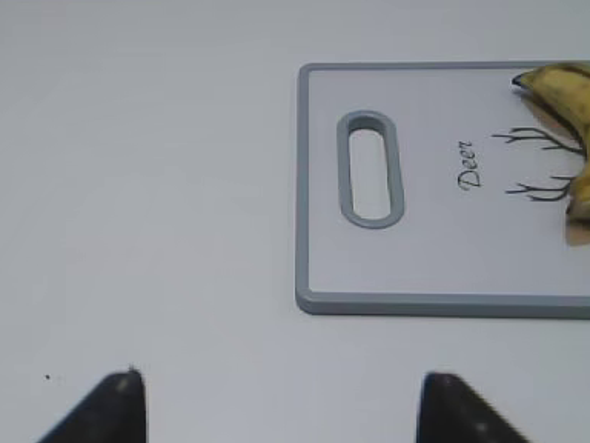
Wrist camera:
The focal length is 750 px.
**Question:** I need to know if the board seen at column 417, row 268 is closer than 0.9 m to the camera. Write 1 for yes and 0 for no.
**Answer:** 1

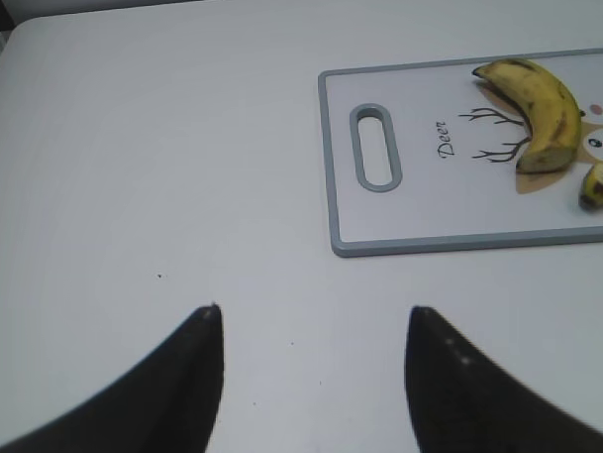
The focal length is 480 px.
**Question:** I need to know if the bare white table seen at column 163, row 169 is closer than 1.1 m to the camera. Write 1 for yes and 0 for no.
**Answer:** 1

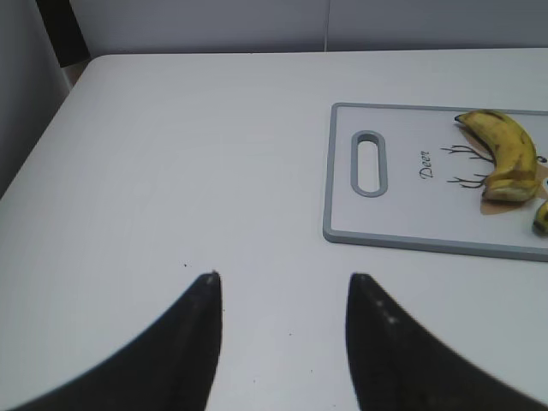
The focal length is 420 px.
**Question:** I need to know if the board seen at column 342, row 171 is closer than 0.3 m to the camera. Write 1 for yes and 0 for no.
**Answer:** 0

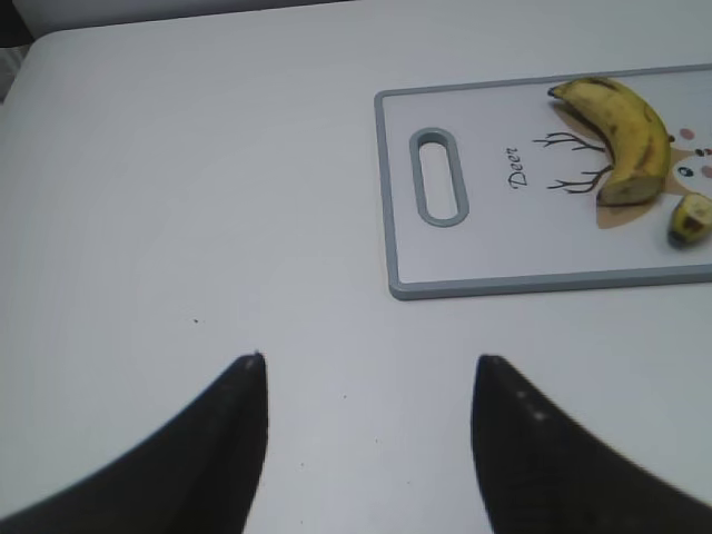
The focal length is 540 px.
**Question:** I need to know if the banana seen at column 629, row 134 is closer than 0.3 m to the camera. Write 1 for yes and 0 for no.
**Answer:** 0

